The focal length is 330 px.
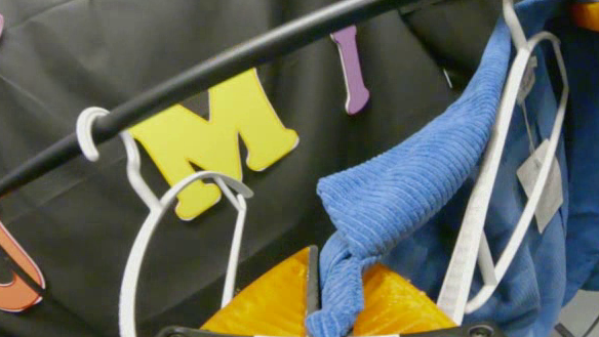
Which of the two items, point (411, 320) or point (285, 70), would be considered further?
point (285, 70)

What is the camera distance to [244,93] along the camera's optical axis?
619mm

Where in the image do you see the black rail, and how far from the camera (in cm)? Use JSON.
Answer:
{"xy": [291, 34], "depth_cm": 15.5}

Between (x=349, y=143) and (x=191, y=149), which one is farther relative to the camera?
(x=349, y=143)

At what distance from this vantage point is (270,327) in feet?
0.294

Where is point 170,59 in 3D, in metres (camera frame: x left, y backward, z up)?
(0.247, -0.544, 0.218)

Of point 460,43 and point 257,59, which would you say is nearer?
point 257,59

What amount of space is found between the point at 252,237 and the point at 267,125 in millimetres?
265

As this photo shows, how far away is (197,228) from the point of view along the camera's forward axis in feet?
1.975

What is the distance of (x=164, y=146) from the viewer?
55.9 centimetres

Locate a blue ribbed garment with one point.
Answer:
(424,181)

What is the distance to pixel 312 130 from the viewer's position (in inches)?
28.10

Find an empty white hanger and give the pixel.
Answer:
(167,213)

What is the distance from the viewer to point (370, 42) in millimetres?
771

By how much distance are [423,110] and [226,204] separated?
0.613m

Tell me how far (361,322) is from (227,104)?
0.570 meters

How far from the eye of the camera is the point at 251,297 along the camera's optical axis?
0.106 m

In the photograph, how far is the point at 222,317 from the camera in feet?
0.305

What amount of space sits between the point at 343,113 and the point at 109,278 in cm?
67.0

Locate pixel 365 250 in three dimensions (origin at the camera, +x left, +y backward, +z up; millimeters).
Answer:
(-24, -119, -36)
